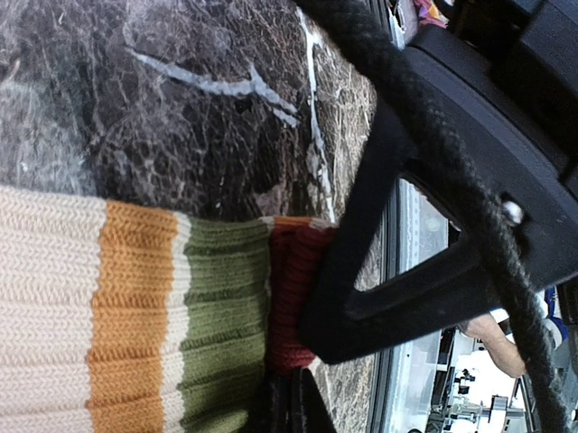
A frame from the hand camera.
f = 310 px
Question: I'm wondering how far the spot at (182, 157) is from the spot at (334, 353). Use centimeters. Format: JSON
Answer: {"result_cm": 6.6}

Question: Guess how far the spot at (235, 163) is from the lens. Use centimeters. Format: JSON
Answer: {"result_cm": 8.9}

Question: Give me the range from the camera to the spot at (182, 157). Use centimeters. Format: JSON
Answer: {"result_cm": 7.3}

Question: Of the spot at (266, 173) and the spot at (131, 204), which is a longer way from the camera? Format: JSON
Answer: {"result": "spot at (266, 173)"}

